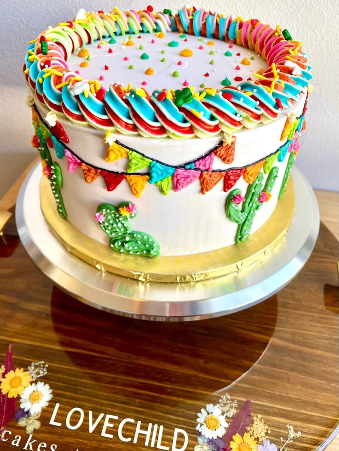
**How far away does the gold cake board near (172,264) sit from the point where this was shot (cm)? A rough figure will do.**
55 centimeters

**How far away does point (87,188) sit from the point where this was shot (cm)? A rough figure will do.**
54 centimeters

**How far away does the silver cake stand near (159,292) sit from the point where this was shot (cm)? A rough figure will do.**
55 centimeters

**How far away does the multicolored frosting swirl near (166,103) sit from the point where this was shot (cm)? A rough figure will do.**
48 centimeters

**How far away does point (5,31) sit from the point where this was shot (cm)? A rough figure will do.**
74 centimeters

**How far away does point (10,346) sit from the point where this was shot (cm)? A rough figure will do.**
61 centimeters

